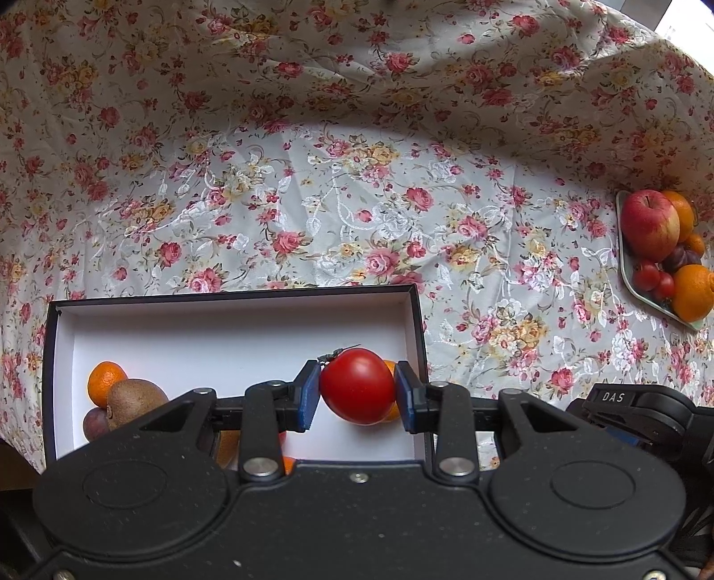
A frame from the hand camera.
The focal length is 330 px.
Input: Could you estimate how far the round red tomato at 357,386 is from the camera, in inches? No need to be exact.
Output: Maybe 5 inches.
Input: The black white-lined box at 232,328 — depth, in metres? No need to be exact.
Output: About 0.24 metres from the camera.
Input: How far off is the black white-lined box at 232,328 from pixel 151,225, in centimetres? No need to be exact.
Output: I'd say 14 centimetres.
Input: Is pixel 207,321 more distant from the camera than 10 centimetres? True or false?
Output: True.
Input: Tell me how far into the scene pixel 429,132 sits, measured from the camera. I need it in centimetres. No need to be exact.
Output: Somewhere near 32 centimetres.
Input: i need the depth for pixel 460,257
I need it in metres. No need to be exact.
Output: Pixel 460,257 sits about 0.27 metres away.
